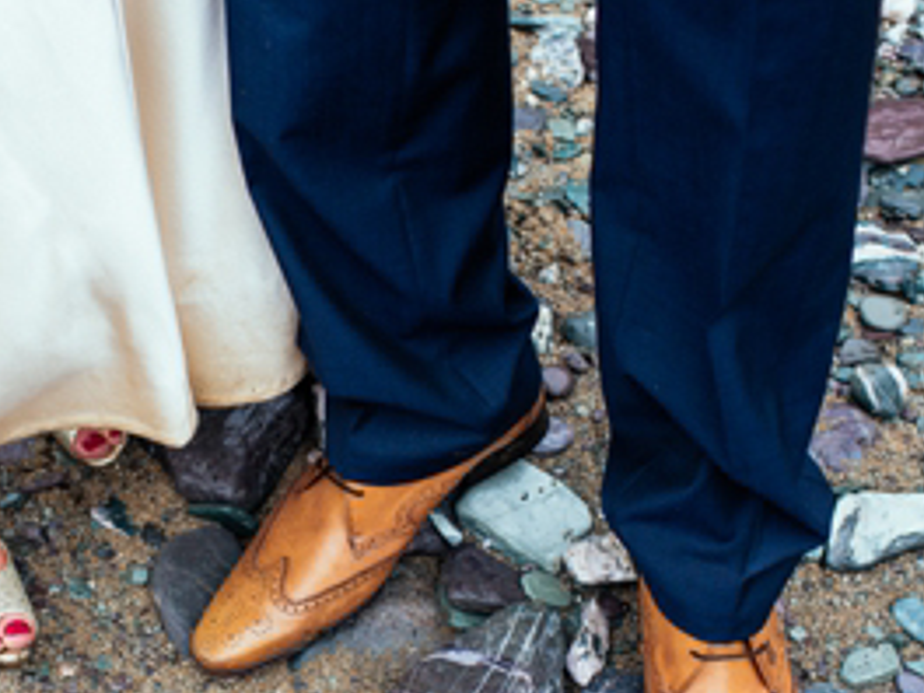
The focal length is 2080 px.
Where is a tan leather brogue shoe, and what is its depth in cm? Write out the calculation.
Position in the image: (330, 554)
Opposite edges: (194, 652), (544, 404)
Apparent size = √((544 - 194)² + (652 - 404)²) = 429 px
Physical size ≈ 28.1 cm
Distance from the camera = focal length × physical size / apparent size = 2080 × 28.1 / 429 = 136.2 cm
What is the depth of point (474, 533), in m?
1.446
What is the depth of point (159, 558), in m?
1.437
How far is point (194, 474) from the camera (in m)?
1.458
